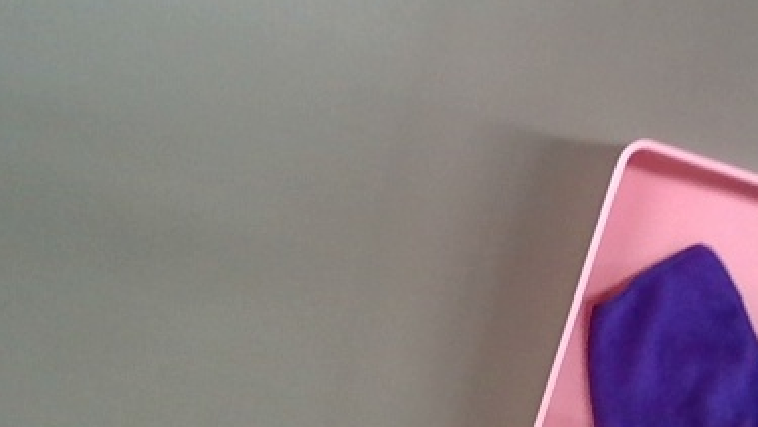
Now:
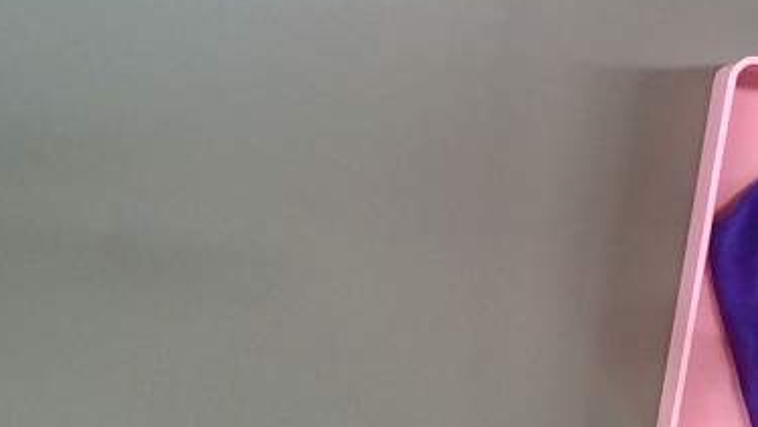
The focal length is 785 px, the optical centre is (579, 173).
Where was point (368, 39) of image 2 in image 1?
[275, 58]
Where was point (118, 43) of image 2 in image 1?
[15, 17]
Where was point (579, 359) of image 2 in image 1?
[437, 424]
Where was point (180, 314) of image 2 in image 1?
[24, 309]
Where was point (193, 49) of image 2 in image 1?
[92, 37]
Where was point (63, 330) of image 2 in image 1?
out of view
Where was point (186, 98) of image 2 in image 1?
[76, 85]
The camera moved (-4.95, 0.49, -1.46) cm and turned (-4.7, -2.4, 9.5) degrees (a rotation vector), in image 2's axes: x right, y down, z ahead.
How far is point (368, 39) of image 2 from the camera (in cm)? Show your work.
In image 1: (275, 58)
Lens distortion: small
With the camera's turn undone = (275, 58) rotated by (4.7, 2.4, -9.5) degrees = (289, 43)
Disparity in x = 289 − 368 = -79 px
Pixels from centre = 289 − 579 = -290 px
Depth = (focal length × move right − pixels from centre × move ahead) / disparity = (785 × (-4.95) − (-290) × (-1.46)) / (-79) = (-3885.75 − 423.4) / (-79) = -4309.15 / (-79) = 54.5 cm
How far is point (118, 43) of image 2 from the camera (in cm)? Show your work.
In image 1: (15, 17)
Lens distortion: too large to triangulate
Depth ≈ 54.0 cm
